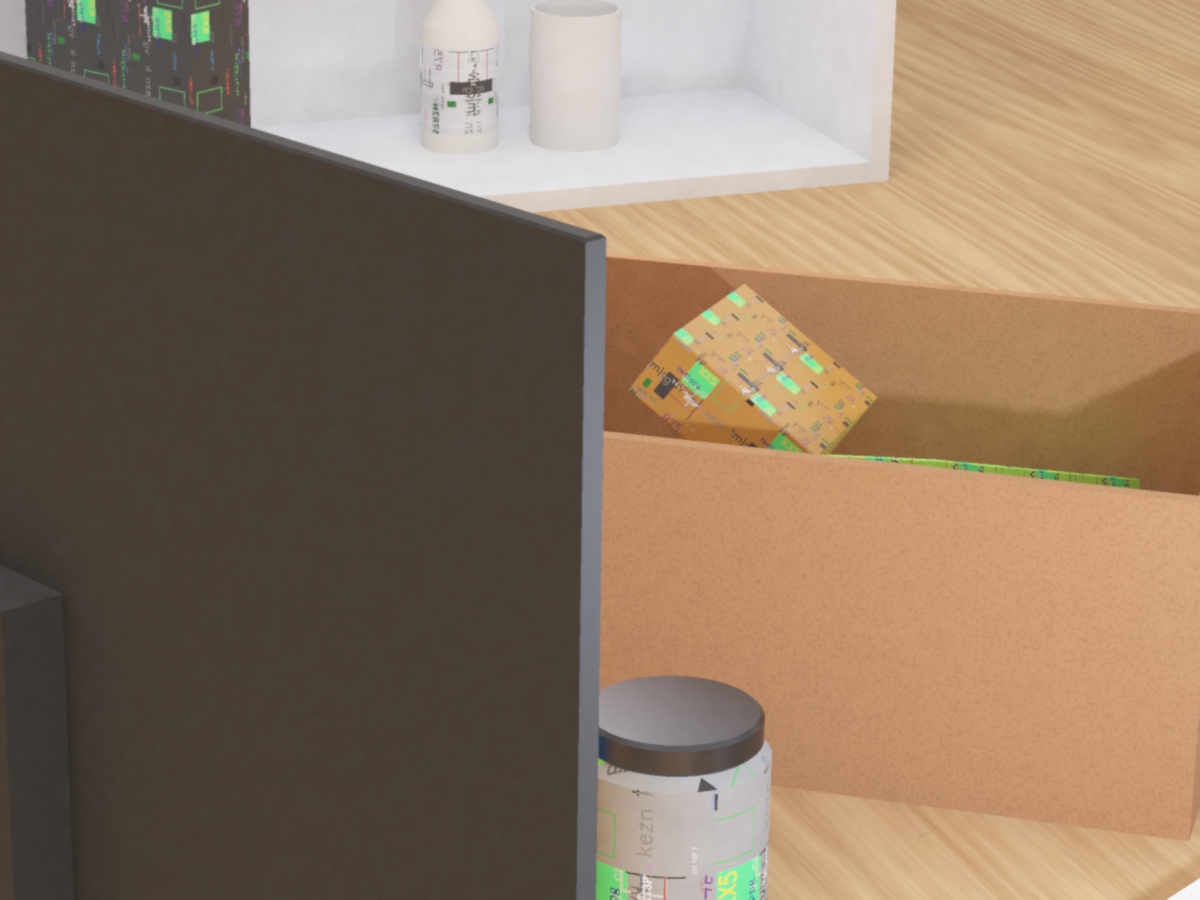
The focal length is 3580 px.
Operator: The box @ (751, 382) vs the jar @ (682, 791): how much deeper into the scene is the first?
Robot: 0.25m
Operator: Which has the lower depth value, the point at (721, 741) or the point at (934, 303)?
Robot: The point at (721, 741)
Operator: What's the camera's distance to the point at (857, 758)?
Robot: 1.73m
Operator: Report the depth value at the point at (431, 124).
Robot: 2.79m
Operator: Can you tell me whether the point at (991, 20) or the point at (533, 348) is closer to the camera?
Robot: The point at (533, 348)
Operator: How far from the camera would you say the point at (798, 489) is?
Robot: 1.69m
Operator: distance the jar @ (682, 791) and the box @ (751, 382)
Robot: 0.31m
